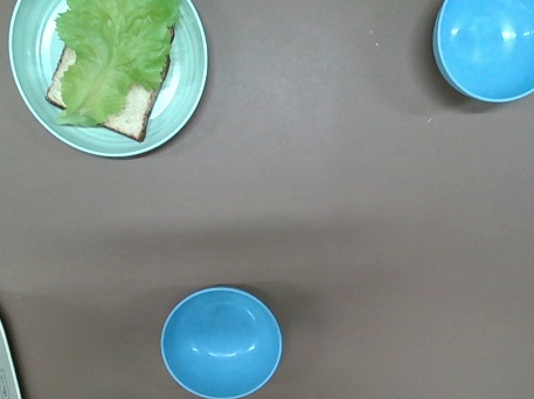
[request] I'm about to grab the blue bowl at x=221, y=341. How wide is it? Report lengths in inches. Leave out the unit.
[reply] 5.2
